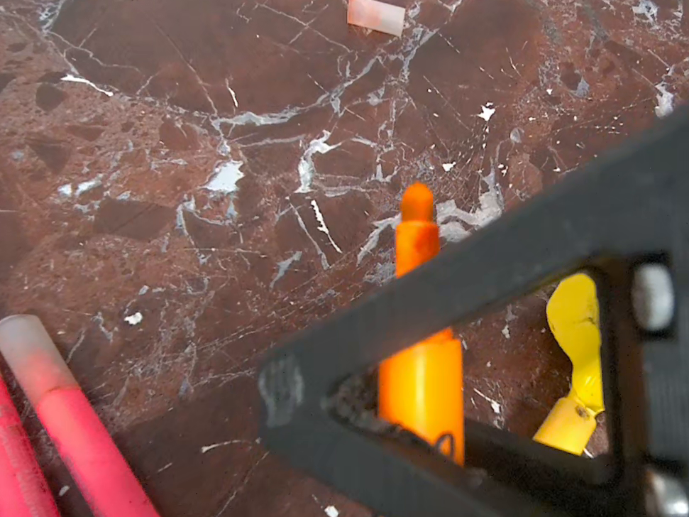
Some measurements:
**The uncapped orange pen at x=421, y=383 and pixel x=215, y=488: which one is nearer to the camera? Answer in a sentence.**
Comparing the uncapped orange pen at x=421, y=383 with pixel x=215, y=488, the nearer to the camera is the uncapped orange pen at x=421, y=383.

**Looking at this photo, what's the depth of pixel x=326, y=158? Answer in a sentence.**
The depth of pixel x=326, y=158 is 26.8 cm.

**Where along the depth axis is pixel x=252, y=18, counting from the camera? Answer in a sentence.**
In this image, the depth of pixel x=252, y=18 is roughly 31.5 cm.

**Is pixel x=321, y=45 less than 46 cm from the camera? True or false?**
True

**Pixel x=225, y=504 or pixel x=76, y=94: which one is farther away from the camera? Answer in a sentence.**
Ranking pixel x=225, y=504 and pixel x=76, y=94 by depth, the farther comes out as pixel x=76, y=94.

**Find the distance between pixel x=398, y=501 and the camera. Answer in a sentence.**
The depth of pixel x=398, y=501 is 6.8 cm.

**how far is the uncapped orange pen at x=421, y=383 from pixel x=321, y=45 in real life
Answer in a sentence.**
Measured point to point, pixel x=321, y=45 and the uncapped orange pen at x=421, y=383 are 27.1 cm apart.

